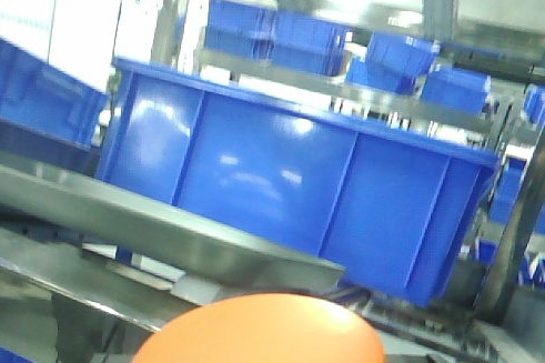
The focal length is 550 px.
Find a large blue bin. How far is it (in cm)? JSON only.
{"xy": [375, 199], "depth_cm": 59.8}
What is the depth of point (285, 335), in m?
0.094
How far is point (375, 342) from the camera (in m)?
0.096
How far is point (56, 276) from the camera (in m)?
0.256
